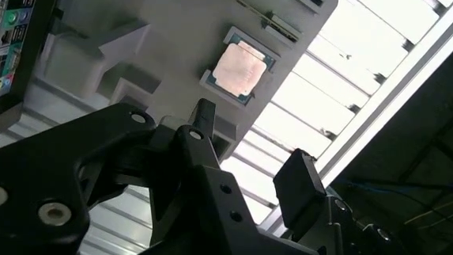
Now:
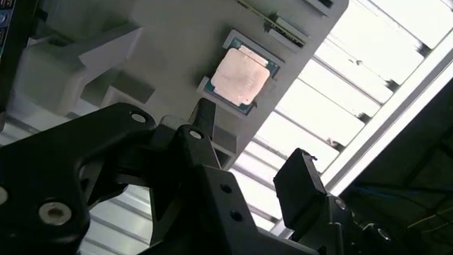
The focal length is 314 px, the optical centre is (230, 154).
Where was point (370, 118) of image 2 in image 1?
[360, 109]
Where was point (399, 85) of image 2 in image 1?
[386, 78]
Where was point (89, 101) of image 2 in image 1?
[101, 93]
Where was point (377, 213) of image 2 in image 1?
[373, 208]
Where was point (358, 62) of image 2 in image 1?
[348, 56]
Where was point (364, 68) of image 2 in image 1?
[353, 62]
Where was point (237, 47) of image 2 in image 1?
[236, 43]
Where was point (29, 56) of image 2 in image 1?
[58, 47]
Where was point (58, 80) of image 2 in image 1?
[82, 67]
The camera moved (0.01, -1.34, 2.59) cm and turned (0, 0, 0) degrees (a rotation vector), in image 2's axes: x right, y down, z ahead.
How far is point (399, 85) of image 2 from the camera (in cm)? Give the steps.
Match in image 1: (386, 78)
Lens distortion: small
With the camera's turn undone = (386, 78) rotated by (0, 0, 0) degrees = (386, 78)
Disparity in x = 386 - 399 = -13 px
Pixels from centre = 386 - 230 = 156 px
Depth = (focal length * move right - pixels from centre * move ahead) / disparity = (314 * 0.01 - 156 * 2.59) / (-13) = (3.14 - 404.04) / (-13) = -400.9 / (-13) = 30.8 cm
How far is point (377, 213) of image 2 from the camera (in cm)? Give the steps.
Match in image 1: (373, 208)
Lens distortion: small
With the camera's turn undone = (373, 208) rotated by (0, 0, 0) degrees = (373, 208)
Disparity in y = 208 - 213 = -5 px, too small to triangulate
Estimated depth ~ 137.2 cm
